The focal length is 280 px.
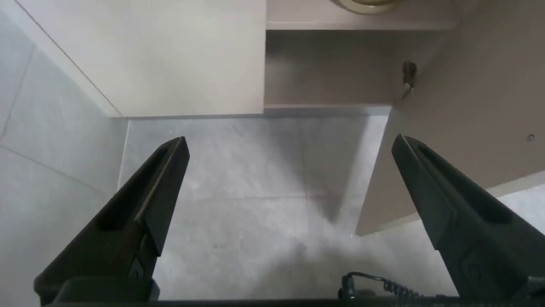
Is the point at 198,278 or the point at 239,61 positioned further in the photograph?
the point at 198,278

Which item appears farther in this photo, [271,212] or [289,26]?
[271,212]

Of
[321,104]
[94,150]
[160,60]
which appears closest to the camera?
[160,60]

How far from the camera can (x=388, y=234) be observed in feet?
2.609

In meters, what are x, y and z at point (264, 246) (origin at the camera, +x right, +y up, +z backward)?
(-0.022, -0.251, -0.767)

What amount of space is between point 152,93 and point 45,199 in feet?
1.021

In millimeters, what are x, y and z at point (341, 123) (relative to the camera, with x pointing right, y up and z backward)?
(230, 109, -936)

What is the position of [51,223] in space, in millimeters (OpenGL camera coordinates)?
(-439, -134, -546)

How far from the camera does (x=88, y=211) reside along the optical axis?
0.660 meters

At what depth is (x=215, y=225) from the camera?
0.781 m

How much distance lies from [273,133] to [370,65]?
0.365m

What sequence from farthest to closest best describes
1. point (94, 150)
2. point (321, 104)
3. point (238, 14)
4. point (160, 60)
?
point (321, 104) → point (94, 150) → point (160, 60) → point (238, 14)

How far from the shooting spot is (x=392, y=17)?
21.87 inches

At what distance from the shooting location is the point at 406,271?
2.499ft

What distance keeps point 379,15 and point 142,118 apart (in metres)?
0.725

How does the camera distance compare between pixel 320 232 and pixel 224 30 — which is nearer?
pixel 224 30

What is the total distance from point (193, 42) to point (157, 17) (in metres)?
0.077

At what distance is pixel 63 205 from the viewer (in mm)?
581

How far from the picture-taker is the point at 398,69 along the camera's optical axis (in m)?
0.782

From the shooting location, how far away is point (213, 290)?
0.719 meters

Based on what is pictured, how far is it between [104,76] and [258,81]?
0.340 metres

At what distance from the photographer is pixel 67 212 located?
0.592 m

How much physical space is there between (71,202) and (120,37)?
1.216 feet
